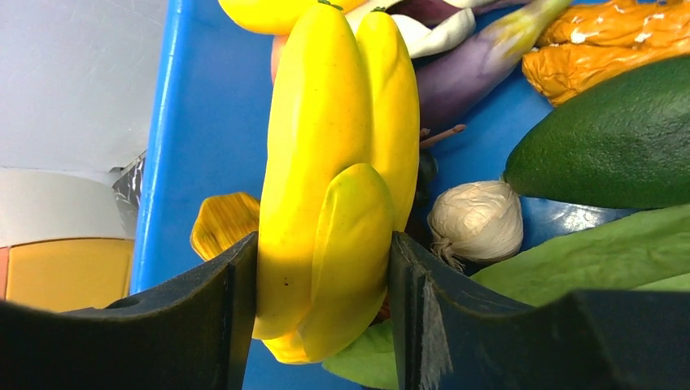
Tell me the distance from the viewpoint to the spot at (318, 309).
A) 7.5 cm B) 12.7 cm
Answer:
B
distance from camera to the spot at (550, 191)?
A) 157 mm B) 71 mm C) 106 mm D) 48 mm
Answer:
A
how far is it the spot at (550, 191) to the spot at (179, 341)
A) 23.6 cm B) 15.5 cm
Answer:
B
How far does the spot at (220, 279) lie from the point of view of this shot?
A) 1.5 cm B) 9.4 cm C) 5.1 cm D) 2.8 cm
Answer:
B
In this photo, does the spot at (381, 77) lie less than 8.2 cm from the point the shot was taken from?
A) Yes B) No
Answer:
B
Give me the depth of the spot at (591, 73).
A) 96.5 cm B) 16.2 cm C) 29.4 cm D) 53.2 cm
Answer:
B
